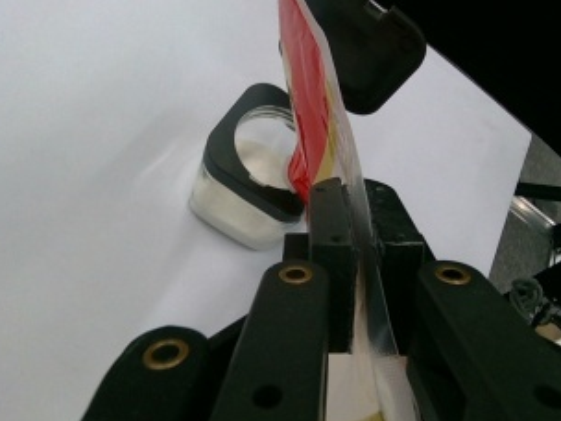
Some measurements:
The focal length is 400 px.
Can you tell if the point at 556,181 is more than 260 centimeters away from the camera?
no
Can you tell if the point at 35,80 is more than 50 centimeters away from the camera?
no
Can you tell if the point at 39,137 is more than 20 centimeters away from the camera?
yes
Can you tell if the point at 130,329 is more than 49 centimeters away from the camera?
no
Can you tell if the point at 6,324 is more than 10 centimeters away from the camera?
yes
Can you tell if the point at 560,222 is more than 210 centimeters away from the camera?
no
